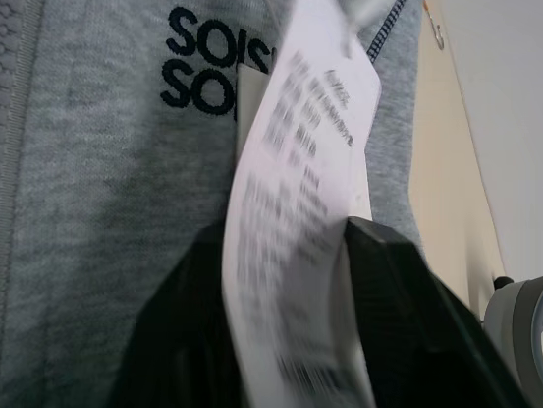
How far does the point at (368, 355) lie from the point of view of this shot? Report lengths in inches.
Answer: around 2.9 inches
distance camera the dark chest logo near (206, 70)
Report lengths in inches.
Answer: around 3.9 inches
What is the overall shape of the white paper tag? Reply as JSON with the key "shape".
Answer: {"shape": "long strip"}
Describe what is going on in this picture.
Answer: A dark gripper is at a white paper tag covered in blurry print, in front of a grey garment. The garment has dark lettering on it, partly hidden by the tag. A beige surface and a pale area are visible on the right.
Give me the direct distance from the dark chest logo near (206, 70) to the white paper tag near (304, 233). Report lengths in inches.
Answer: around 1.9 inches
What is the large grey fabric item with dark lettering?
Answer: A garment, probably a jacket
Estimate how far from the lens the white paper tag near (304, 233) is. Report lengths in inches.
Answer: around 3.6 inches
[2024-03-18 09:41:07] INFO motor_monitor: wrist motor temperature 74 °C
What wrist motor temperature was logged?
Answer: The logged wrist motor temperature was 74 °C.
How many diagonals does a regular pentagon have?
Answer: Five
